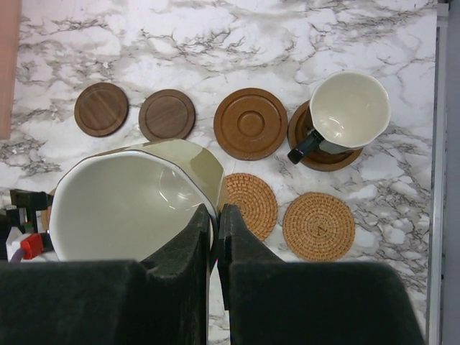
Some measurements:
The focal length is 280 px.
<question>What's the 3D distance the woven coaster near (318, 222) to the brown coaster near (251, 118)?
A: 179 mm B: 516 mm C: 304 mm</question>
<answer>A: 179 mm</answer>
<question>Judging by the image, how wide do you think the brown coaster near (251, 118) is?
A: 235 mm B: 108 mm</question>
<answer>B: 108 mm</answer>
<question>Quick one: depth of the dark handle near (313, 139)?
A: 170 mm B: 308 mm</question>
<answer>B: 308 mm</answer>
